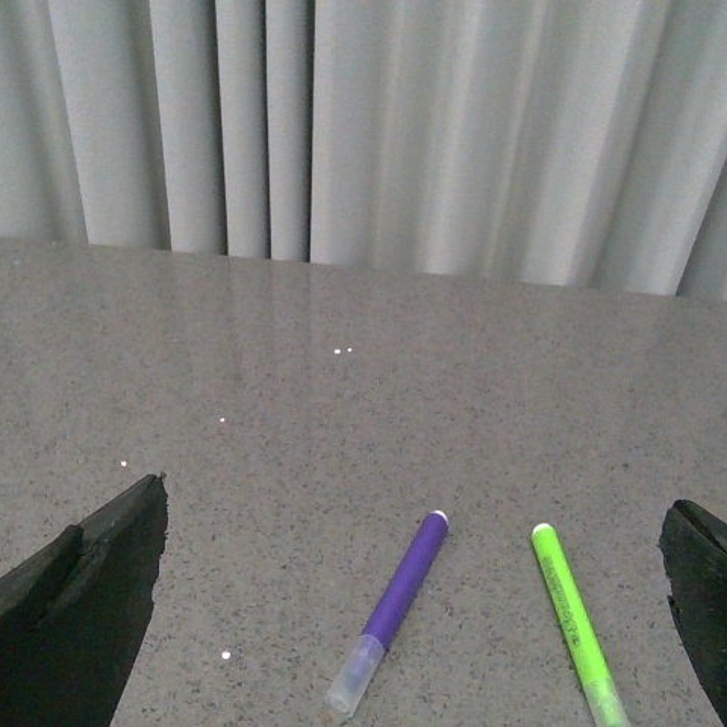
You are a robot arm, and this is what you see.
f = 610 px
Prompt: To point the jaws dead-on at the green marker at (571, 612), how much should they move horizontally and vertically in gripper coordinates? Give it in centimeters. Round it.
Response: right by 11 cm and down by 20 cm

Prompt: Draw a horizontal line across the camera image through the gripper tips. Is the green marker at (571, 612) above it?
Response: no

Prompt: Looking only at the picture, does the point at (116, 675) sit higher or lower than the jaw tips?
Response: lower

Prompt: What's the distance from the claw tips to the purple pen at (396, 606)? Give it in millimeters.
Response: about 242 mm

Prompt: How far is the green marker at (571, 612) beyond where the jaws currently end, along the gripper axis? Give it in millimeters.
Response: about 137 mm

